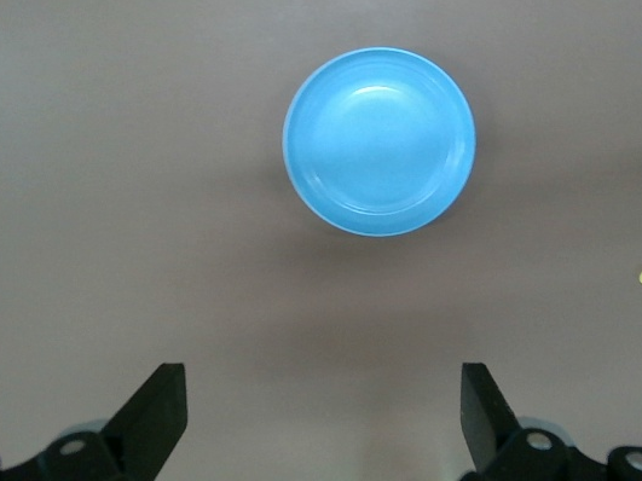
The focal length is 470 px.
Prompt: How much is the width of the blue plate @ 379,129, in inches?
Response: 7.7 in

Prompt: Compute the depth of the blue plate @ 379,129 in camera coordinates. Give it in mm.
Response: 497 mm

